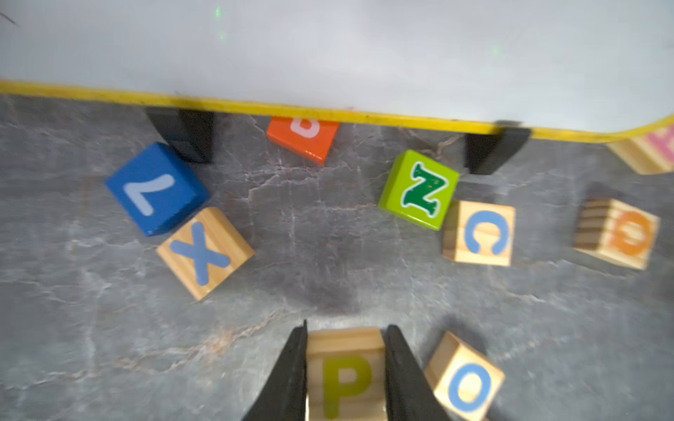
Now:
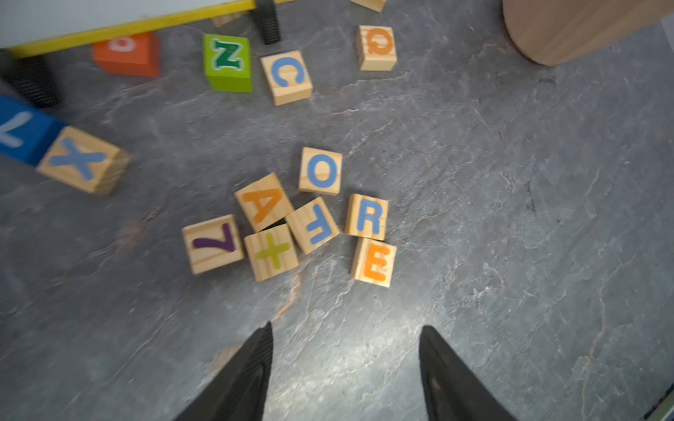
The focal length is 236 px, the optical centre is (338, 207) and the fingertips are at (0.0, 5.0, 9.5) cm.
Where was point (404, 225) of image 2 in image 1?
out of view
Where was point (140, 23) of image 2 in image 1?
[340, 112]
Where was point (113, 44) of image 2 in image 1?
[296, 122]
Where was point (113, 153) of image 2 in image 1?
[239, 261]
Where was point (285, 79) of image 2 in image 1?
[479, 242]
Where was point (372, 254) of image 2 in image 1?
out of view
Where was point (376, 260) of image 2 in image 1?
out of view
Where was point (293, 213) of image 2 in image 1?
out of view
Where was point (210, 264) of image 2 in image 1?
out of view
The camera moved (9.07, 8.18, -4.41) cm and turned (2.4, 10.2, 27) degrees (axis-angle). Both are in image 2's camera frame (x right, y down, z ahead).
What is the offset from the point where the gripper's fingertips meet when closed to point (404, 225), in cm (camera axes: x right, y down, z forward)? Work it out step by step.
Match in image 1: out of view, so can't triangulate
Estimated depth ≈ 20.3 cm
Right of the camera = (x - centre x) · depth / focal length = (404 - 338) · 20.3 / 236 = 5.7 cm
Down from the camera = (y - centre y) · depth / focal length = (225 - 207) · 20.3 / 236 = 1.5 cm
From the fingertips = (right, down, depth) - fingertips = (5.7, 1.5, 20.3) - (0.0, 5.0, 9.5) = (5.7, -3.5, 10.8) cm
Between the fingers? no
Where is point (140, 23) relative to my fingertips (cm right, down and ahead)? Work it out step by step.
Match in image 1: (340, 112)
Lens distortion: small
Without the rotation = (340, 112) rotated by (-2.4, -10.2, -27) degrees = (257, 140)
Parallax in x = 257 - 140 = 117 px
Pixels from centre = 257 - 338 = -81 px
Depth = (focal length · move right - pixels from centre · move ahead) / parallax = (236 · 9.07 - (-81) · (-4.41)) / 117 = (2140.52 - 357.21) / 117 = 1783.31 / 117 = 15.2 cm
Right of the camera ≈ -12.8 cm
Down from the camera ≈ -11.2 cm
From the fingertips = (right, down, depth) - fingertips = (-12.8, -11.2, 15.2) - (0.0, 5.0, 9.5) = (-12.8, -16.2, 5.7) cm
Between the fingers? no
